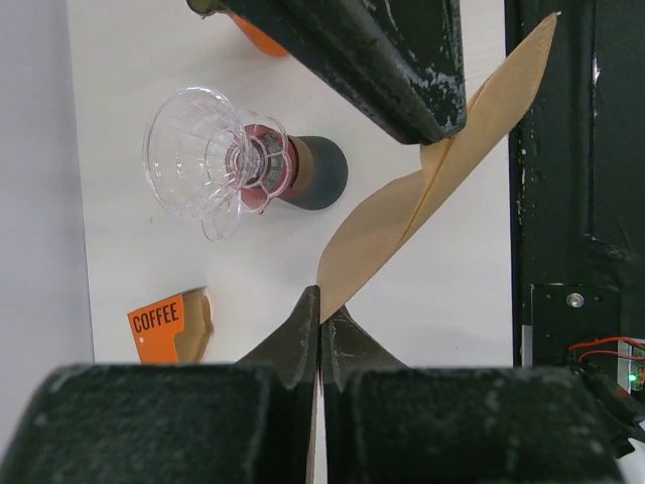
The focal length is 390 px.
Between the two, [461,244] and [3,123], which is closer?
[461,244]

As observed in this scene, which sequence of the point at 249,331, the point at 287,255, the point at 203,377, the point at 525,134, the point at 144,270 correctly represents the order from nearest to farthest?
the point at 203,377
the point at 525,134
the point at 287,255
the point at 249,331
the point at 144,270

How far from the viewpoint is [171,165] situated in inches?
13.48

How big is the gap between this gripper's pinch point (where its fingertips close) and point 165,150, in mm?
253

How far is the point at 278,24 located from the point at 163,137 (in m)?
0.302

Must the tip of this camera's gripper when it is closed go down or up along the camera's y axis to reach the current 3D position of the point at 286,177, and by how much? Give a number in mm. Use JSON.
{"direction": "up", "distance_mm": 80}

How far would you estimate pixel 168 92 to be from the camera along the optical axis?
1.956 feet

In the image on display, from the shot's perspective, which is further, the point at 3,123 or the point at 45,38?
the point at 45,38

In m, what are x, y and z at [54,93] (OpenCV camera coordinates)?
(-0.476, -0.266, 0.684)

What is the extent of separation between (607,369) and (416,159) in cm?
27.9

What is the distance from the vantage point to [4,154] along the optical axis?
0.618 m

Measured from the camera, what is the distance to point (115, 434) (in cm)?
3.1

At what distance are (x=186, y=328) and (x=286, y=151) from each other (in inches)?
12.37

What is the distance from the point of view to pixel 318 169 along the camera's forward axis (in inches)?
16.99

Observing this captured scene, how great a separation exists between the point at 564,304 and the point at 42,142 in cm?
80.7

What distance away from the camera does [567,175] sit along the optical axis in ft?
1.227

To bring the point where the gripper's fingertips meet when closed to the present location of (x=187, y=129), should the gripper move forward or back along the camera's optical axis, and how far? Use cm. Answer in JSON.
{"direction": "forward", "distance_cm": 19.4}

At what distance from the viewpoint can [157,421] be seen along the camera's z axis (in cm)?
3.1

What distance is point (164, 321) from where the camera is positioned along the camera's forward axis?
552 millimetres

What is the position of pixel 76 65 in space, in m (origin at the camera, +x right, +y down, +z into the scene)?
(-0.445, -0.320, 0.693)

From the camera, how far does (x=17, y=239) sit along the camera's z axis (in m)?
0.633

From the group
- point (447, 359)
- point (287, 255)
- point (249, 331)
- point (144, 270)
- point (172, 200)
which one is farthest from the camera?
point (144, 270)

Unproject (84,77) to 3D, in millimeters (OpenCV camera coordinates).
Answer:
(-426, -295, 686)

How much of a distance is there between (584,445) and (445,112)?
68 mm

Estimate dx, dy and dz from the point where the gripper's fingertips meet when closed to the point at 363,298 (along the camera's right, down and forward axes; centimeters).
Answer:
(4.7, 4.8, 32.9)

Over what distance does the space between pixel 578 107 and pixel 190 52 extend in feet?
1.655
